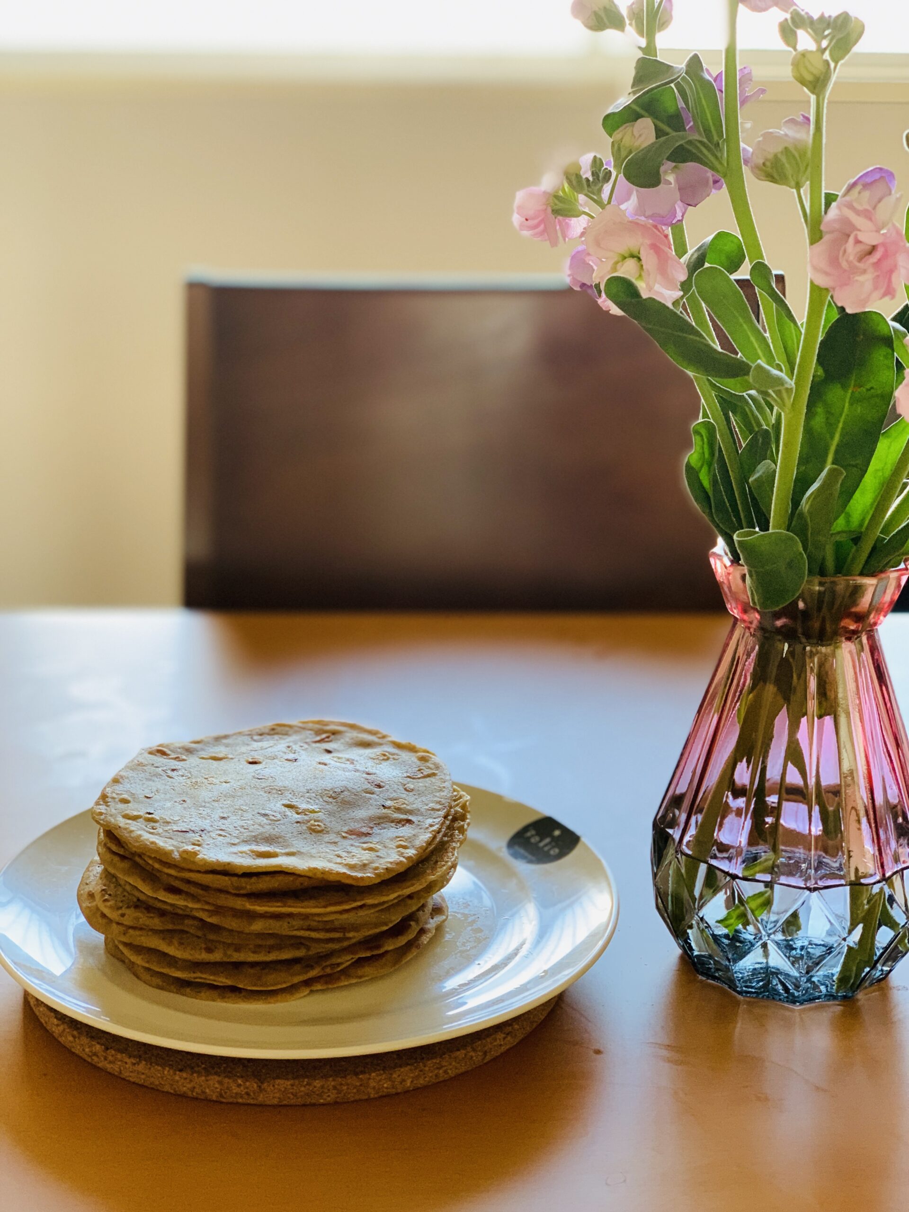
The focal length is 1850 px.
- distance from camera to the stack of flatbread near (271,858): 699 mm
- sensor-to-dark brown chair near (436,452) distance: 1464 mm
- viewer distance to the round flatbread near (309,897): 699 mm
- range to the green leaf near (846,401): 702 mm
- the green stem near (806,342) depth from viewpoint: 669 mm
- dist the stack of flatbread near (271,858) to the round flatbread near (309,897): 20 mm
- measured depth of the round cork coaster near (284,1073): 676 mm
